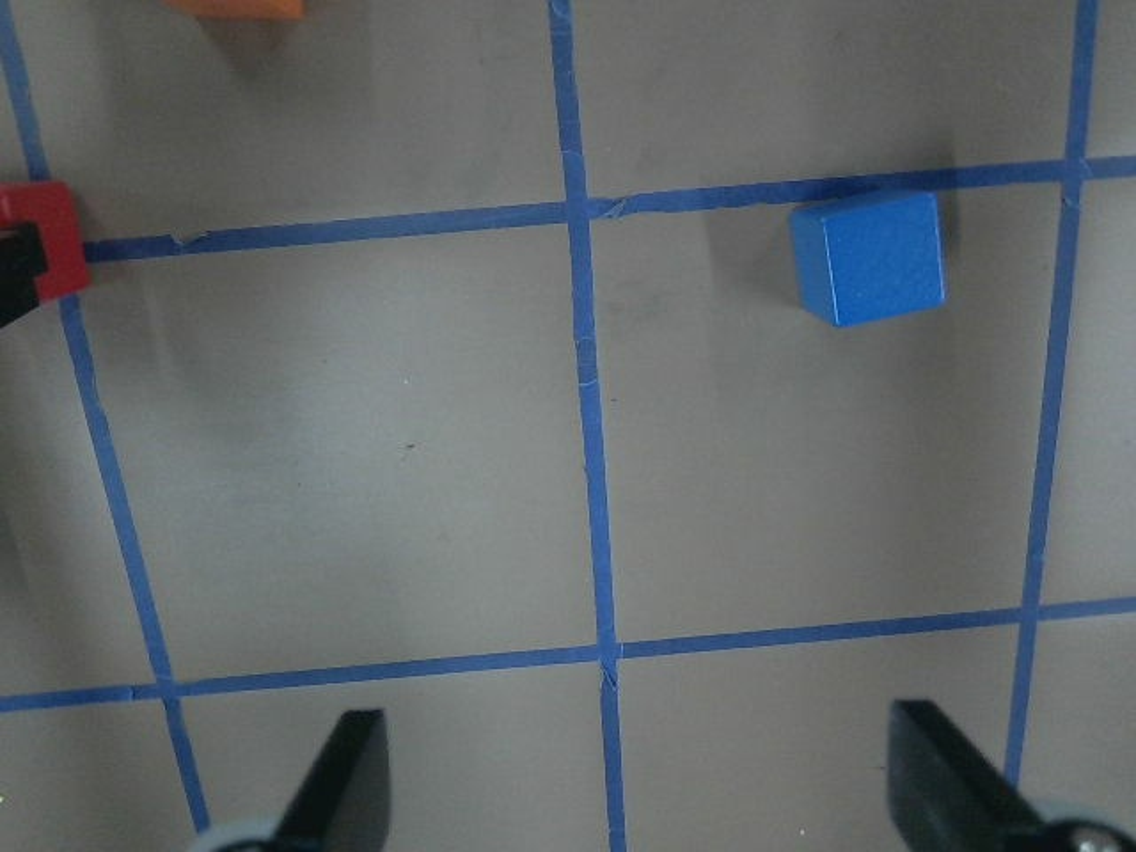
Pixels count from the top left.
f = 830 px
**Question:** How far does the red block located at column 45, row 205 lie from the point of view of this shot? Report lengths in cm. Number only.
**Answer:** 35.8

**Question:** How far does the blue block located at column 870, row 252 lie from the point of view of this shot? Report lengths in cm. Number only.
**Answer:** 34.9

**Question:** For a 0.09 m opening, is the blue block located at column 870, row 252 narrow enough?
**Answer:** yes

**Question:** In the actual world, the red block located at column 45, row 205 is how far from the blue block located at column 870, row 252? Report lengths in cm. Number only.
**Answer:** 35.6

